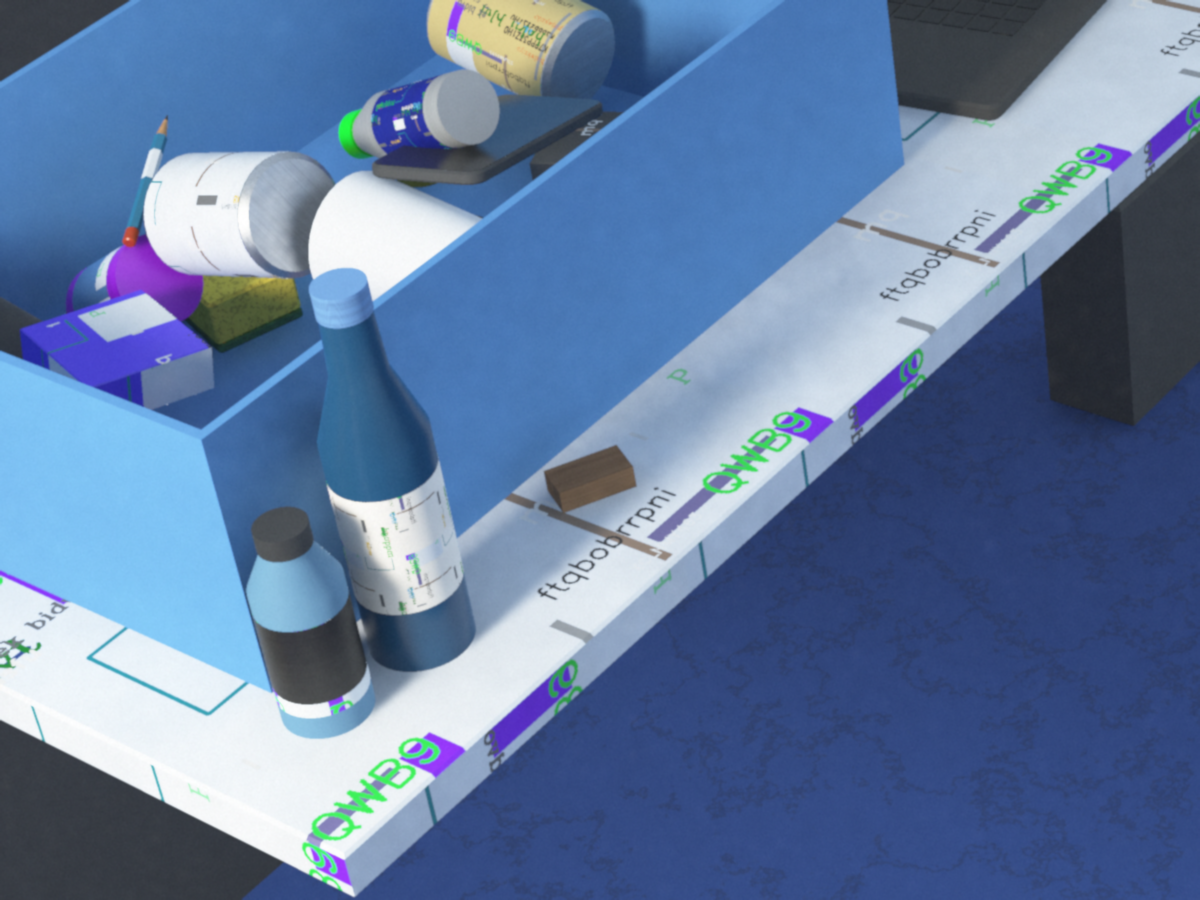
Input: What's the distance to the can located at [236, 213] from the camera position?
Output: 5.9 feet
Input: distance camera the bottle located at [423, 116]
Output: 6.0 feet
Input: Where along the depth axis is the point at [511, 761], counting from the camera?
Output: 9.7 feet
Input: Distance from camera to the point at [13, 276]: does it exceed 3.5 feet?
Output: yes
